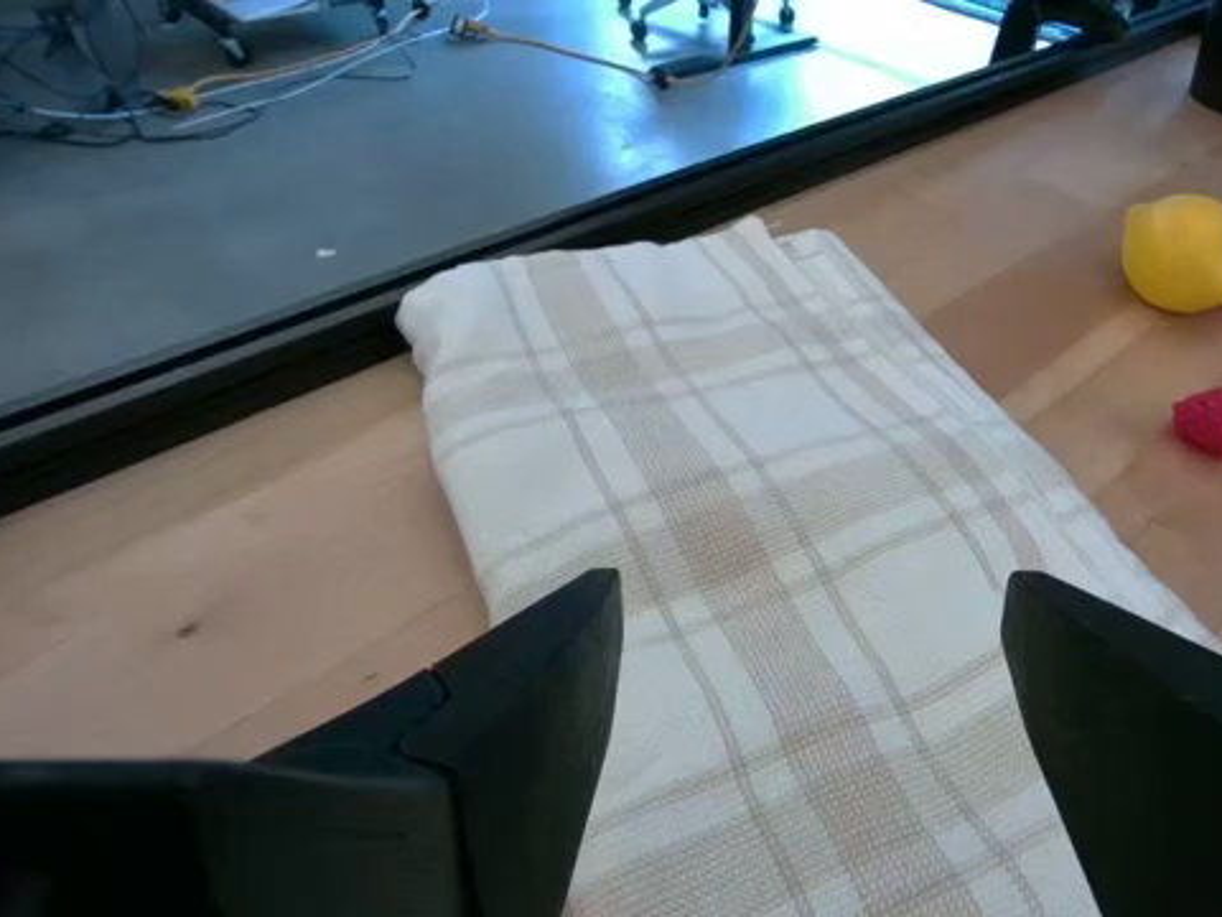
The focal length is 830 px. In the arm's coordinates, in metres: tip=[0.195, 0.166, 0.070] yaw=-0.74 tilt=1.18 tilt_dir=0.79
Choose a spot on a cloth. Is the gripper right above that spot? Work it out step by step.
Cloth: at (714, 431)
Going straight down, the gripper lands at: (745, 855)
Offset right in the image: about -0.009 m
Offset up in the image: about 0.120 m
Image right, in the arm's axes = (cos(yaw), sin(yaw)) = (cos(-0.74), sin(-0.74)) = (0.738, -0.674)
Image up, in the arm's axes = (-sin(yaw), cos(yaw)) = (0.674, 0.738)
Move = offset right * image right + offset up * image up = -0.009 * (0.738, -0.674) + 0.120 * (0.674, 0.738) = (0.074, 0.095) m
Goal = tip + move = (0.195, 0.166) + (0.074, 0.095) = (0.269, 0.261) m
Length of the move = sqrt(0.074^2 + 0.095^2) = 0.120 m
Lined up (within 0.02 m)? 0.120 >= 0.02, so no
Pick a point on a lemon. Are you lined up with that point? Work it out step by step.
Lemon: at (1190, 250)
Going straight down, the gripper lands at: (745, 855)
Offset right in the image: about 0.175 m
Offset up in the image: about 0.226 m
Image right, in the arm's axes = (cos(yaw), sin(yaw)) = (cos(-0.74), sin(-0.74)) = (0.738, -0.674)
Image up, in the arm's axes = (-sin(yaw), cos(yaw)) = (0.674, 0.738)
Move = offset right * image right + offset up * image up = 0.175 * (0.738, -0.674) + 0.226 * (0.674, 0.738) = (0.281, 0.049) m
Goal = tip + move = (0.195, 0.166) + (0.281, 0.049) = (0.476, 0.215) m
Length of the move = sqrt(0.281^2 + 0.049^2) = 0.285 m
Lined up (within 0.02 m)? 0.285 >= 0.02, so no
